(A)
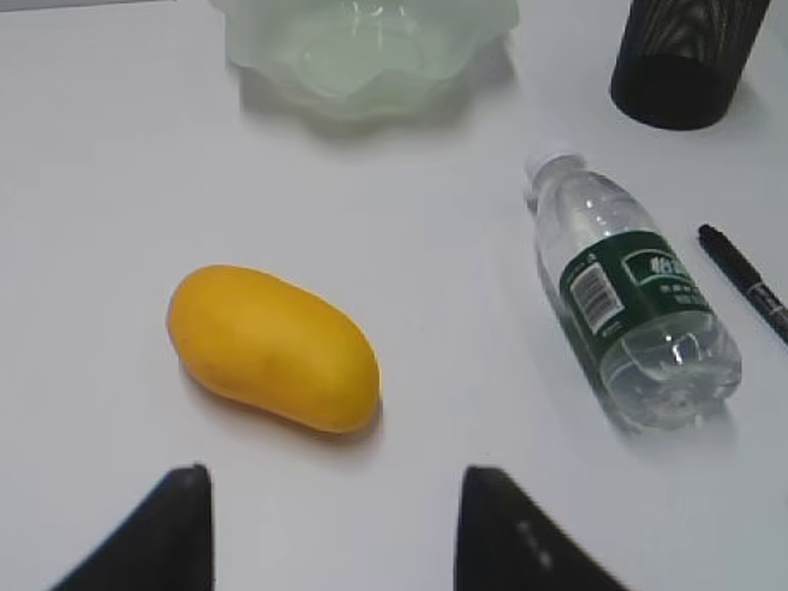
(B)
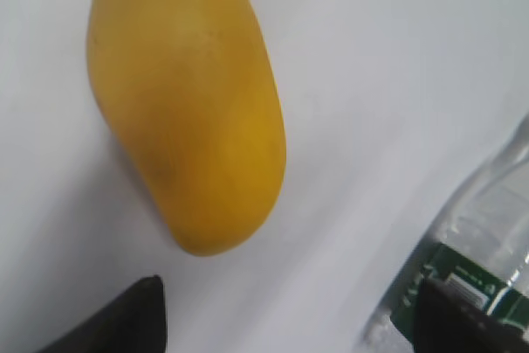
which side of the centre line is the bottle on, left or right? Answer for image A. right
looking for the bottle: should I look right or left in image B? right
